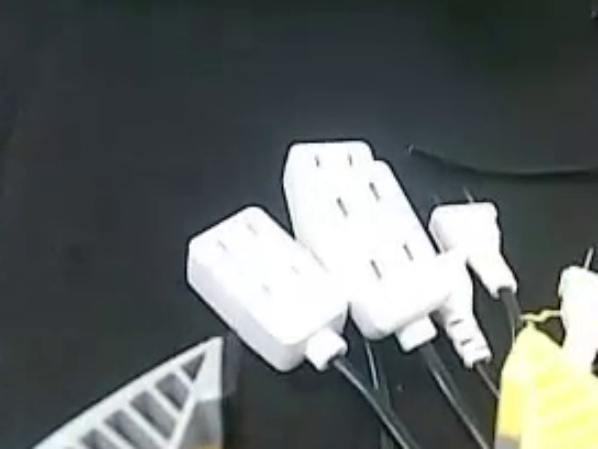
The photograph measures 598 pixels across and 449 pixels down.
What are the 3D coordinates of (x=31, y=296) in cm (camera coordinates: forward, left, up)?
(31.3, 8.4, -2.2)

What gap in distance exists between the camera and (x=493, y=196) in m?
0.368

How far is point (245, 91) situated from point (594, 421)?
29.5cm

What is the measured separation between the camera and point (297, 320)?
0.299 m

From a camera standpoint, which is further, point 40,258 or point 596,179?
point 596,179

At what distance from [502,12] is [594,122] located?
72mm

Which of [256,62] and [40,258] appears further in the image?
[256,62]

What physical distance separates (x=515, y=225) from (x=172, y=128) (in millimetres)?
130

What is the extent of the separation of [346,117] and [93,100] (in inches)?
3.79

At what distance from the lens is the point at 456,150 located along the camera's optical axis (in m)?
0.382

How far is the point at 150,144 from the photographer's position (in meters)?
0.362

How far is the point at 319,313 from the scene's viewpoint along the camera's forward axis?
11.89 inches

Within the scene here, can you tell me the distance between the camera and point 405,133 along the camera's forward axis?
38.3cm

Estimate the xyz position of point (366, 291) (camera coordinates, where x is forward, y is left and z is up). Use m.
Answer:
(0.304, -0.020, -0.020)

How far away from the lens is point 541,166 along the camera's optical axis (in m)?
0.383

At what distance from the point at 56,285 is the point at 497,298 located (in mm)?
143

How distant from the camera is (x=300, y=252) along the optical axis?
31.2 cm

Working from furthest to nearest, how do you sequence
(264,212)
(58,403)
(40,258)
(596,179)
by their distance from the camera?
1. (596,179)
2. (264,212)
3. (40,258)
4. (58,403)

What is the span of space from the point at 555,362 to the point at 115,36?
313 millimetres

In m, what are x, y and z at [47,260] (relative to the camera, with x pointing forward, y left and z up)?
(0.322, 0.081, -0.012)

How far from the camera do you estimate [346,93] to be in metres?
0.394

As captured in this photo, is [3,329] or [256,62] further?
[256,62]

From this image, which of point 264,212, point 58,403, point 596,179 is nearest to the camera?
point 58,403
